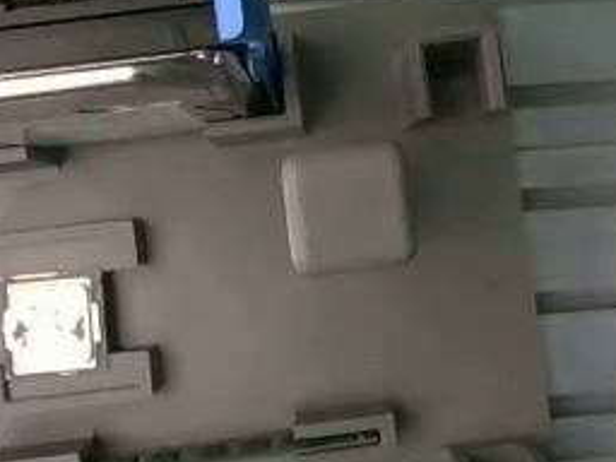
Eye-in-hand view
The actual distance between the disk located at (8, 54) and the grey fixture plate located at (297, 359) is close to 18.3 cm.
Seen from the camera, the surface at (311, 265) lies at a depth of 22.1 cm.
Seen from the camera, the disk located at (8, 54) lies at a depth of 21.1 cm.
